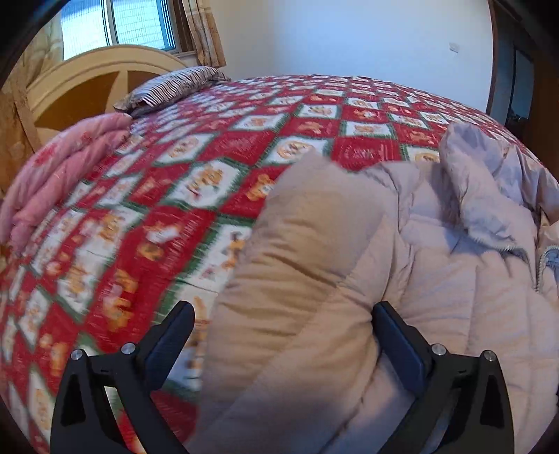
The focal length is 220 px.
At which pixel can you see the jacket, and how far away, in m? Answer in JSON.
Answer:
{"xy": [454, 279], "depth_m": 0.090}

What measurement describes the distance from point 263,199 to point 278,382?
174 mm

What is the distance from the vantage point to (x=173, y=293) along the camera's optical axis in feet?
0.475

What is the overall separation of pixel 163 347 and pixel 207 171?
0.222 m

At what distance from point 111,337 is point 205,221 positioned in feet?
0.448

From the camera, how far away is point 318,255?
94 mm

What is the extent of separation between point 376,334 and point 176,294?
136mm

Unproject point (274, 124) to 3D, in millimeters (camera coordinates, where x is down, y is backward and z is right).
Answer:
(-196, -327, -12)

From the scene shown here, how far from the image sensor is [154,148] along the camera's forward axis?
1.142 ft

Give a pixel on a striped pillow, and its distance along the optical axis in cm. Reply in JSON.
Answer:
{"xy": [175, 87], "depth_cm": 73.5}

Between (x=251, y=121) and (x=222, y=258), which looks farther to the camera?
(x=251, y=121)

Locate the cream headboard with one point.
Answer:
(87, 70)

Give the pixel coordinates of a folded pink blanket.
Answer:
(63, 168)

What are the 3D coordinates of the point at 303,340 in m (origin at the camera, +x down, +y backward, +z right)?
(0.038, -0.074, 0.008)

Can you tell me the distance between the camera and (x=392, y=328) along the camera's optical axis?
0.256 feet

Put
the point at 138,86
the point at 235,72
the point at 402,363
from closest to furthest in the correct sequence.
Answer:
the point at 402,363 → the point at 138,86 → the point at 235,72

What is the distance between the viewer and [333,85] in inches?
23.09

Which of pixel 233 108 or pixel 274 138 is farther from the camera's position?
pixel 233 108

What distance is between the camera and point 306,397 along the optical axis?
2.41 inches

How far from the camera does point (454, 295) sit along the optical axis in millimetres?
84

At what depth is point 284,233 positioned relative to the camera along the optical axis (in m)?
0.095
